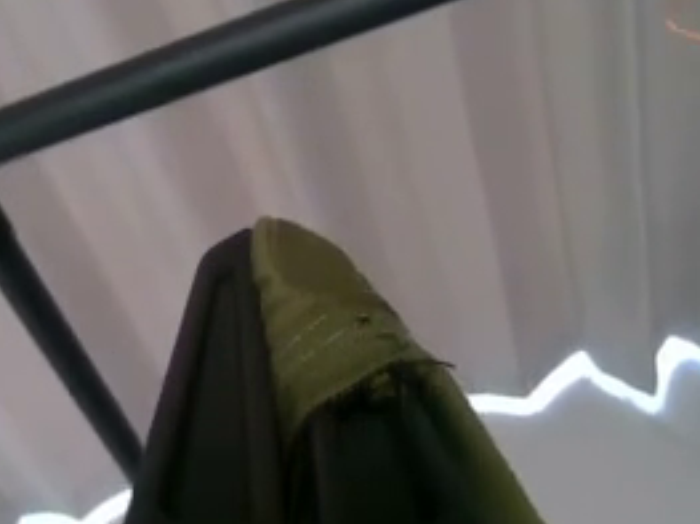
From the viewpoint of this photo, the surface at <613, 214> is 134.4 cm away.
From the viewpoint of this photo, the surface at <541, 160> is 126.9 cm away.
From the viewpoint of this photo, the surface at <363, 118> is 114.6 cm away.
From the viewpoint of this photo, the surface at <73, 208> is 111.7 cm away.
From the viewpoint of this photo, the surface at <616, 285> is 143.3 cm away.
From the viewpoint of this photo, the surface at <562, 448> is 152.8 cm away.
